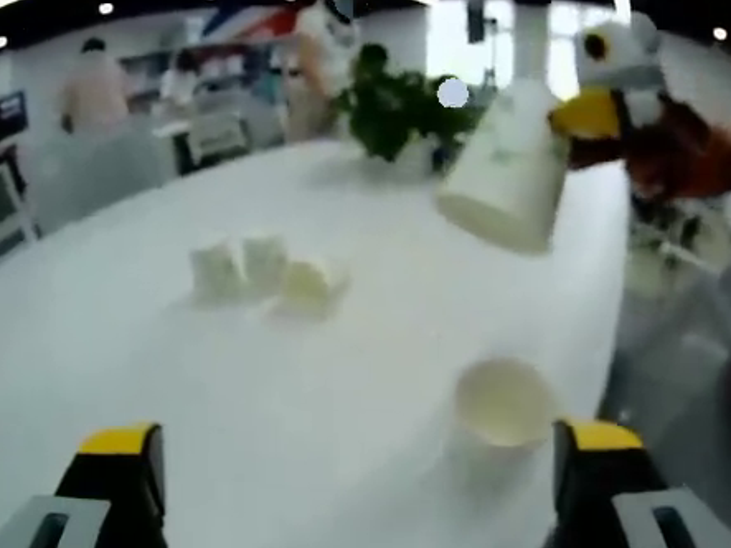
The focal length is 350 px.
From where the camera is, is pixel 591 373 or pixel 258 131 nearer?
pixel 591 373

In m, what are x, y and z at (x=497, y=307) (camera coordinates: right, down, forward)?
(0.171, 0.043, 0.432)

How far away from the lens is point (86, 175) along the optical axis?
782mm

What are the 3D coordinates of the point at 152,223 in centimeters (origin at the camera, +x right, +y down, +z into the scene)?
(-49.5, -11.9, 70.6)

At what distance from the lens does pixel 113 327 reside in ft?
1.296

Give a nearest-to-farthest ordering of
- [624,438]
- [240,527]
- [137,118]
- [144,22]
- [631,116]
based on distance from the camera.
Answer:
[624,438] → [631,116] → [240,527] → [137,118] → [144,22]

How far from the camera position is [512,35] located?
419.6cm

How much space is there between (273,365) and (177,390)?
11.0 centimetres

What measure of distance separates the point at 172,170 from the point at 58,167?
187.8 centimetres

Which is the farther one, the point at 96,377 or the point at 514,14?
the point at 514,14

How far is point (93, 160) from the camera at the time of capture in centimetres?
78.8

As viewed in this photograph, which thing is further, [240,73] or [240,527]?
[240,73]

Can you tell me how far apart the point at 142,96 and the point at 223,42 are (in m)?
1.520

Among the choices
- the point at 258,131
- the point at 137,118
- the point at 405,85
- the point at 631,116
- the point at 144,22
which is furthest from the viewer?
the point at 144,22

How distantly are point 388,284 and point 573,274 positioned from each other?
0.304 meters

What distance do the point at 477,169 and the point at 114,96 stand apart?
248.6 centimetres

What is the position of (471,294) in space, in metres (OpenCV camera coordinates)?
(0.142, 0.027, 0.459)

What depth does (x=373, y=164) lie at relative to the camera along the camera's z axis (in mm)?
1026

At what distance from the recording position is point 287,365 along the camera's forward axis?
35.6 cm

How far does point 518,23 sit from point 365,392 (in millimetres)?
5943

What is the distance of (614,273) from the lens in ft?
1.625

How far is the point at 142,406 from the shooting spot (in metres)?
0.293

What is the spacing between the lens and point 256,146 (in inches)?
100.87
